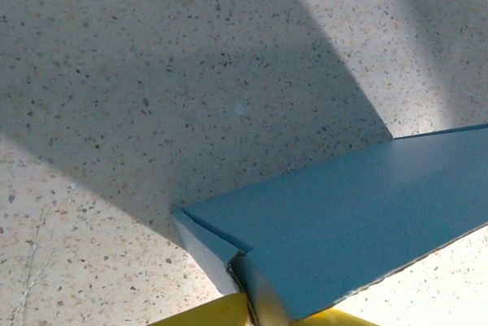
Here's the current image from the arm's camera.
Question: Is the cardboard at (302,238) to the gripper's left or to its right?
[A] right
[B] left
Answer: A

Question: Along the approach vector, what's the offset from the TCP to the cardboard at (302,238)?
[A] 12 millimetres
[B] 23 millimetres
Answer: A

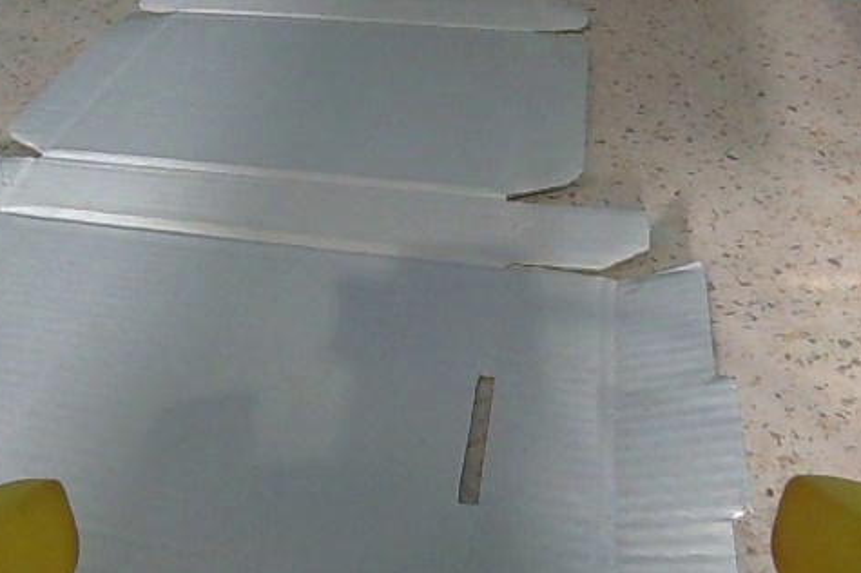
Question: Is the cardboard at (229,352) to the gripper's left or to its right?
[A] right
[B] left
Answer: B

Question: Along the approach vector, what's the offset from the TCP to the cardboard at (229,352)?
[A] 547 millimetres
[B] 118 millimetres
[C] 254 millimetres
Answer: B

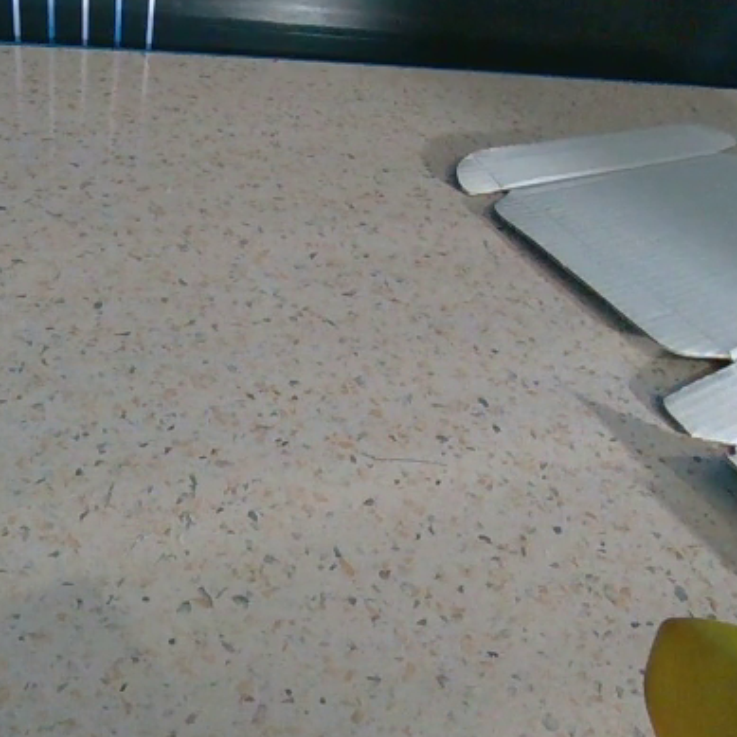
Question: Is the narrow grey strip at (154,4) to the gripper's left or to its right?
[A] left
[B] right
Answer: A

Question: Along the approach vector, what's the offset from the TCP to the narrow grey strip at (154,4)?
[A] 405 millimetres
[B] 239 millimetres
Answer: A

